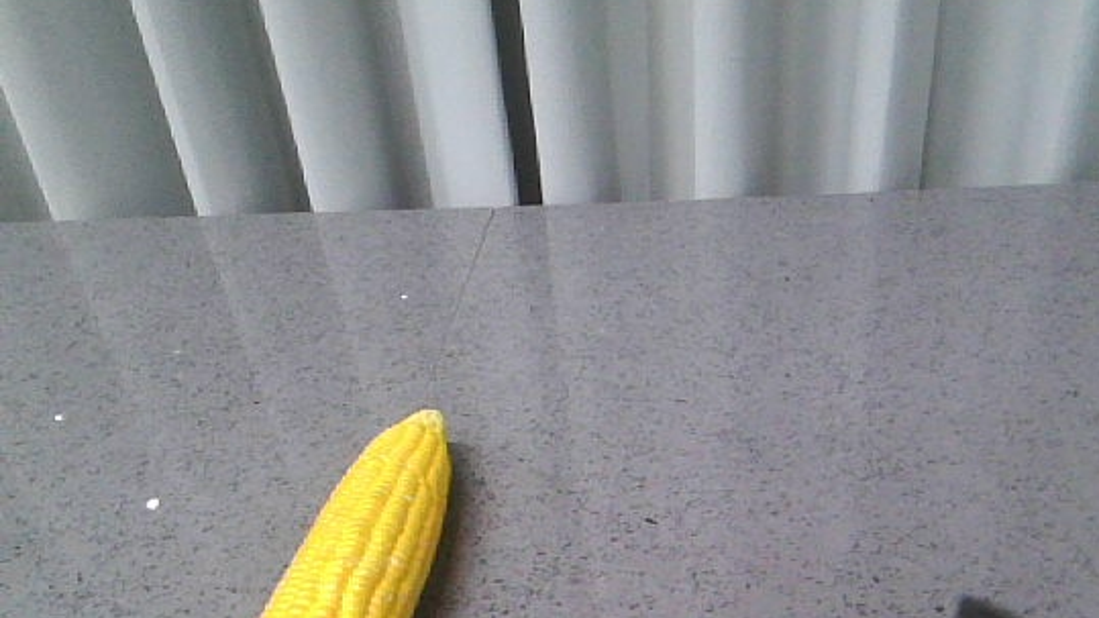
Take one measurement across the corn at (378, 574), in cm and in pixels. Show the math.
True size ≈ 4.5 cm
Endpoints: (302, 545), (420, 591)
Size in pixels = √((420 − 302)² + (591 − 545)²) = 127 px
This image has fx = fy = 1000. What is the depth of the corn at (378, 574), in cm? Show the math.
Depth = focal length × true size ÷ size in pixels = 1000 × 4.5 ÷ 127 = 35.4 cm
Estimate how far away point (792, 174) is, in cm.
73.4
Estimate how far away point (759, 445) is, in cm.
48.3
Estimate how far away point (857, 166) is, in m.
0.716
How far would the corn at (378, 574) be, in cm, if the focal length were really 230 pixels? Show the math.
Depth = focal length × true size ÷ size in pixels = 230 × 4.5 ÷ 127 = 8.1 cm
